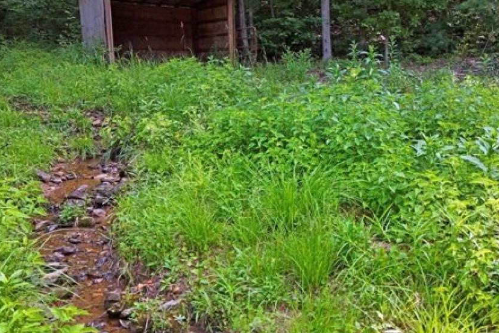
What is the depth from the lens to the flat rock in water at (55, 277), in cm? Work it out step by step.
Edges: (42, 279), (67, 270)
Real size across the line of sight ≈ 15.6 cm
Apparent size = √((67 - 42)² + (279 - 270)²) = 27 px
Focal length ≈ 470 px
Depth = focal length · real size / apparent size = 470 · 15.6 / 27 = 271.6 cm
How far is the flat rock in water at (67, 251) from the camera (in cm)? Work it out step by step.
Edges: (54, 250), (77, 251)
Real size across the line of sight ≈ 15.3 cm
Apparent size = √((77 - 54)² + (251 - 250)²) = 23 px
Depth = focal length · real size / apparent size = 470 · 15.3 / 23 = 312.7 cm
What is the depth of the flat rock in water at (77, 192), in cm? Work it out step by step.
Edges: (68, 199), (87, 185)
Real size across the line of sight ≈ 19.8 cm
Apparent size = √((87 - 68)² + (199 - 185)²) = 24 px
Depth = focal length · real size / apparent size = 470 · 19.8 / 24 = 387.8 cm
